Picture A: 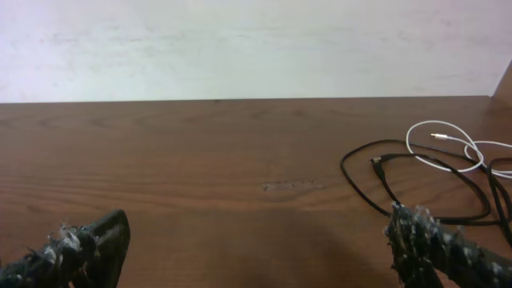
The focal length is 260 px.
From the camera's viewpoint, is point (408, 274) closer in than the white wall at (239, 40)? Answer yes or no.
Yes
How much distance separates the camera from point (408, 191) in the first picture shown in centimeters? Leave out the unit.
34.5
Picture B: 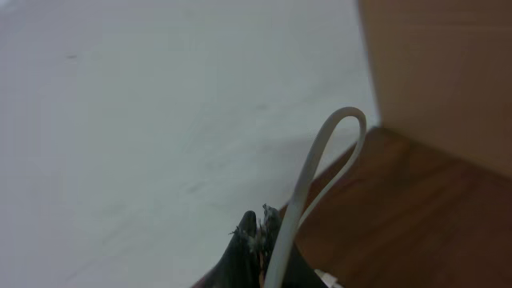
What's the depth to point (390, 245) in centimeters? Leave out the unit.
29.9
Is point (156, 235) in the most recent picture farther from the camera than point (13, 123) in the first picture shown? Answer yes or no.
No
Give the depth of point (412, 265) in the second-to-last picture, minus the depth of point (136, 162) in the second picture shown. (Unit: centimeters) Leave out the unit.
-18.7
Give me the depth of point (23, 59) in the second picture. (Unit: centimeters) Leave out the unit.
19.9
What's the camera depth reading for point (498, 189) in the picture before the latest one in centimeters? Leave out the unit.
34.4
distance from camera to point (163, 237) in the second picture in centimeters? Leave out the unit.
32.0
